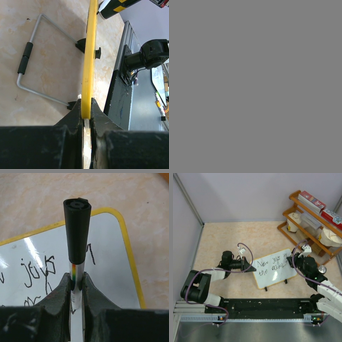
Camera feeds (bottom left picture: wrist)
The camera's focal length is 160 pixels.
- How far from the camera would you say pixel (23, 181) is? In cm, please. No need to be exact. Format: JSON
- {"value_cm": 51}
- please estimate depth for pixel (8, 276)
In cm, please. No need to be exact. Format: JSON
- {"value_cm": 22}
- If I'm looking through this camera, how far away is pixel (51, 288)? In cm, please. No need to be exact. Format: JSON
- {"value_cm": 21}
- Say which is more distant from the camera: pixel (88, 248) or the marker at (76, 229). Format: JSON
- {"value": "pixel (88, 248)"}
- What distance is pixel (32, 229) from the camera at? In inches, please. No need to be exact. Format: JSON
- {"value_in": 16}
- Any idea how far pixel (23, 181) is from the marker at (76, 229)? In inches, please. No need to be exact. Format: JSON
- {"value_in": 21}
